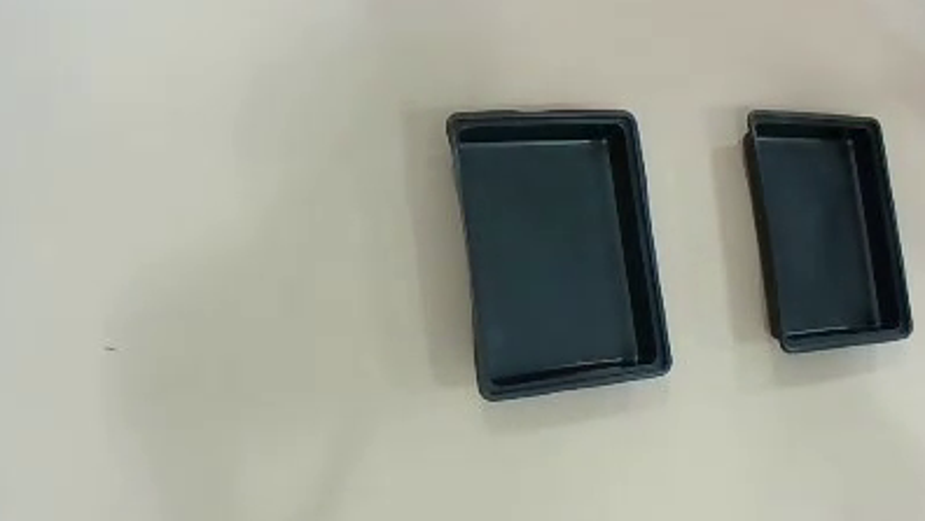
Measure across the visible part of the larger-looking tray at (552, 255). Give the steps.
Real size ≈ 19.1 cm
Edge pixels: (537, 111), (577, 389)
Size in the image = √((577 − 537)² + (389 − 111)²) = 281 px
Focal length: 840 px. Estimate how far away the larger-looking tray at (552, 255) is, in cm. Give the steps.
Depth = focal length × real size / size in the image = 840 × 19.1 / 281 = 57.1 cm
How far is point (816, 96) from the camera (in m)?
0.678
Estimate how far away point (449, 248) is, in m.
0.559
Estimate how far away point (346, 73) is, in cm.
53.6
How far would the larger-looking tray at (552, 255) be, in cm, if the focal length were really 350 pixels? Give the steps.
Depth = focal length × real size / size in the image = 350 × 19.1 / 281 = 23.8 cm
